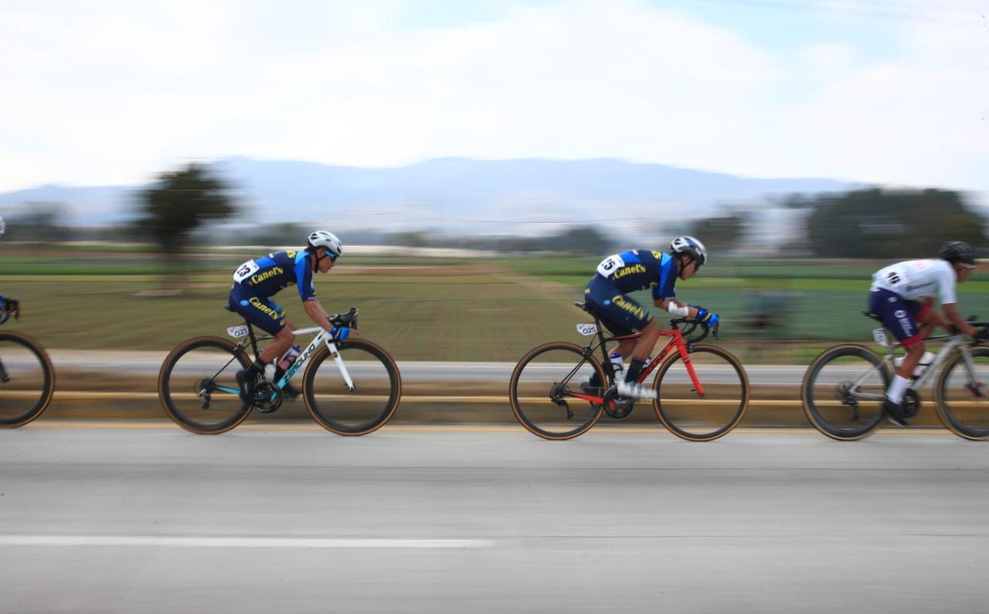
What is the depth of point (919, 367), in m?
6.246
